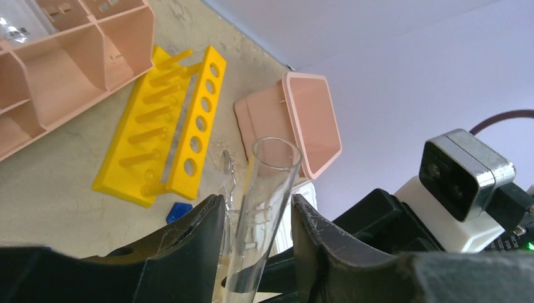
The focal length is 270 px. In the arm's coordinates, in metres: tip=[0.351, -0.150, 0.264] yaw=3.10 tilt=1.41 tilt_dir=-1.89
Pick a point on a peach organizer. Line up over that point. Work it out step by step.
Peach organizer: pixel (77, 48)
Where the gripper would land: (45, 231)
Offset right in the picture: about -0.045 m, after correcting for the viewing angle (in raw pixels, the point is right of the landing spot)
Offset up in the picture: about 0.173 m
Picture right, in the arm's axes = (cos(yaw), sin(yaw)) = (cos(3.10), sin(3.10)) = (-0.999, 0.042)
Picture up, in the arm's axes = (-sin(yaw), cos(yaw)) = (-0.042, -0.999)
Move = offset right * picture right + offset up * picture up = -0.045 * (-0.999, 0.042) + 0.173 * (-0.042, -0.999) = (0.038, -0.175) m
Target = tip + move = (0.351, -0.150) + (0.038, -0.175) = (0.389, -0.325) m
Distance to move = sqrt(0.038^2 + (-0.175)^2) = 0.179 m
Lined up before moving (within 0.02 m)? 0.179 >= 0.02, so no
